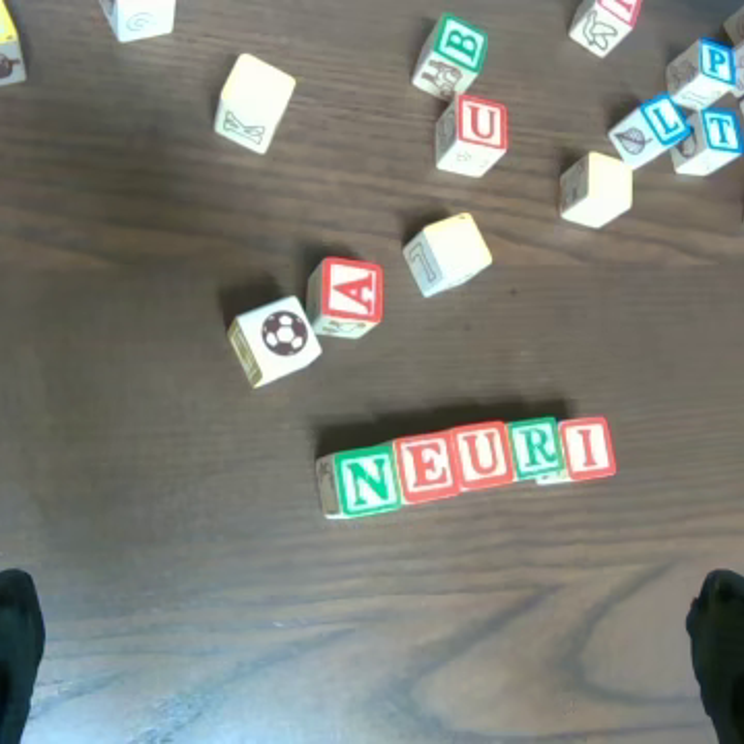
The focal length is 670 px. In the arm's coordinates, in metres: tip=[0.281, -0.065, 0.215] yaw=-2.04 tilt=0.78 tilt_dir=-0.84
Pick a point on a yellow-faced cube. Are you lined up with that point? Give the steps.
Yellow-faced cube: pixel (596, 178)
Where the gripper would land if it went straight down: (189, 569)
Error right in the picture ≈ 0.210 m
Error up in the picture ≈ 0.216 m
Picture right, in the arm's axes = (cos(yaw), sin(yaw)) = (cos(-2.04), sin(-2.04)) = (-0.452, -0.892)
Picture up, in the arm's axes = (-sin(yaw), cos(yaw)) = (0.892, -0.452)
Move = error right × picture right + error up × picture up = 0.210 × (-0.452, -0.892) + 0.216 × (0.892, -0.452) = (0.098, -0.285) m
Target = tip + move = (0.281, -0.065) + (0.098, -0.285) = (0.379, -0.350) m
Distance to move = √(0.098² + (-0.285)²) = 0.301 m
Lined up (within 0.02 m)? 0.301 ≥ 0.02, so no
